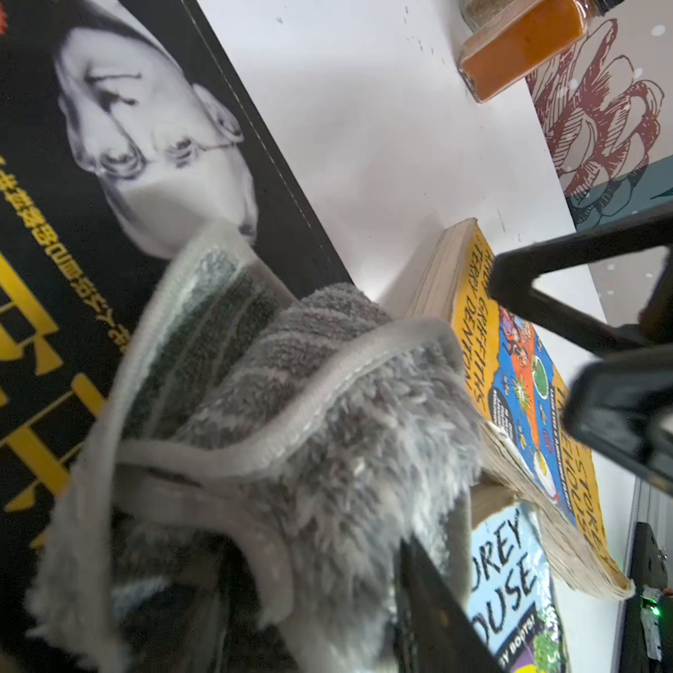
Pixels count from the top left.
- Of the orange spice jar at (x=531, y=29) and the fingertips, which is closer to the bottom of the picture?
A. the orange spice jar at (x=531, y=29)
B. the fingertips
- B
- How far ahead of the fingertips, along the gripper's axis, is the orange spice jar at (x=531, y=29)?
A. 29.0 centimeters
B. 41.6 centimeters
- A
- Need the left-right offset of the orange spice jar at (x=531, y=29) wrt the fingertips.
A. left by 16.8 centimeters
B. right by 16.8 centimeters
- B
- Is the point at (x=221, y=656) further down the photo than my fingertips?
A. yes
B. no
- A
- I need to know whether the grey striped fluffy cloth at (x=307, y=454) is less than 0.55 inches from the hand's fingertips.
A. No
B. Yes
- A
